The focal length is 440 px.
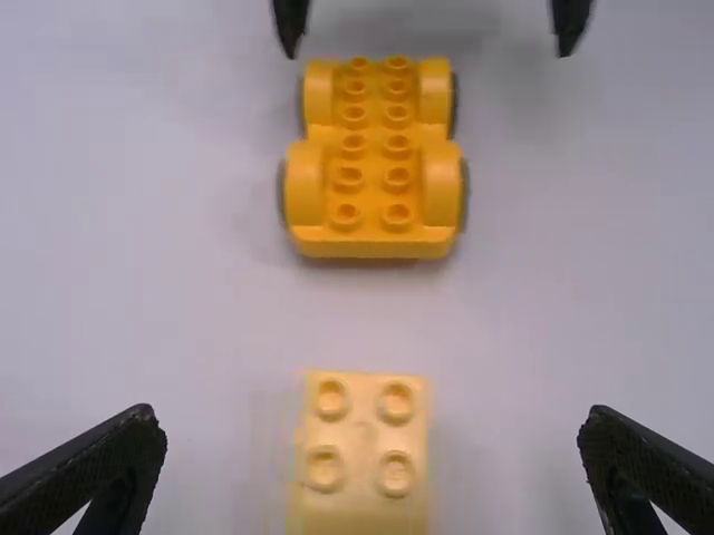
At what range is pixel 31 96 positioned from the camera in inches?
8.43

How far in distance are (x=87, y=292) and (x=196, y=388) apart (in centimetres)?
5.8

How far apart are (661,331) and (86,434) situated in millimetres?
154

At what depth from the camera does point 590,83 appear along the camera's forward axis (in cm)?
20.3

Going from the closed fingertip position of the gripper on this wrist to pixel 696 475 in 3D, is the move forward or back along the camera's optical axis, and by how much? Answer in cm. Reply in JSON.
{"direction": "back", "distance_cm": 3.1}

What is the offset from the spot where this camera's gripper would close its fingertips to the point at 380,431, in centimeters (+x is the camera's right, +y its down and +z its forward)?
(0.3, 0.3, 0.8)

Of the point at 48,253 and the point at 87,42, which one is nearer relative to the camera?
the point at 48,253

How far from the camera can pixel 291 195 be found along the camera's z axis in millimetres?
135

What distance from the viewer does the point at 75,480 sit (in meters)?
0.068

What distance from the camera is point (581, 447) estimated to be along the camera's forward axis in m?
0.095

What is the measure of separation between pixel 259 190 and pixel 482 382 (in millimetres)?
111

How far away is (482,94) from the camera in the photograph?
0.201m

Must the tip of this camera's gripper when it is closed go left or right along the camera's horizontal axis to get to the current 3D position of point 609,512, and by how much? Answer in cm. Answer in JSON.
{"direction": "right", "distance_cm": 4.7}

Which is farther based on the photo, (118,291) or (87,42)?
(87,42)

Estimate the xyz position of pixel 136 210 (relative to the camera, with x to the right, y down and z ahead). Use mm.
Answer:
(-91, -24, 171)

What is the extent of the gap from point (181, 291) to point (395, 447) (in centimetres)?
9.3

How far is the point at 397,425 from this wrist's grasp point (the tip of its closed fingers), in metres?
0.011

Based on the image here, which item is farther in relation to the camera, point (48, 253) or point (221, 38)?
point (221, 38)

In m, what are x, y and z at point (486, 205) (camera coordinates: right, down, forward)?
(0.046, -0.025, 0.166)

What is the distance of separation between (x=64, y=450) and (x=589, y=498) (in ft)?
0.390

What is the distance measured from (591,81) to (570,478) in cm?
17.8

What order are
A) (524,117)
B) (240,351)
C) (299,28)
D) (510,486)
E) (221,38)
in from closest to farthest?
(510,486) < (240,351) < (299,28) < (524,117) < (221,38)

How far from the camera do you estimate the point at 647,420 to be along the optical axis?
122mm

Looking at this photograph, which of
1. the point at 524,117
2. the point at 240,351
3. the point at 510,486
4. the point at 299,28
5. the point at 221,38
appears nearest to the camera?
the point at 510,486

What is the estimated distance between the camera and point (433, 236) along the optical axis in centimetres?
13.4

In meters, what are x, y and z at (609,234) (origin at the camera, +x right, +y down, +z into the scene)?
(0.088, -0.013, 0.156)

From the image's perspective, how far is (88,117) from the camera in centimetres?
20.3
